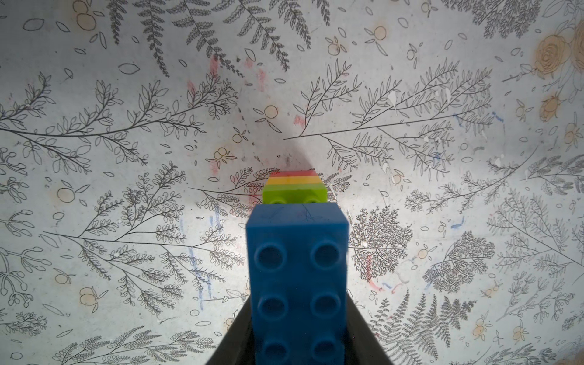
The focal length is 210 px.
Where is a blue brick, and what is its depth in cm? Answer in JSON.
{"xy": [297, 234], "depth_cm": 6.3}
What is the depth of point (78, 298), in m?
0.14
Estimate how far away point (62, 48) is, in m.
0.11
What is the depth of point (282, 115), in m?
0.14
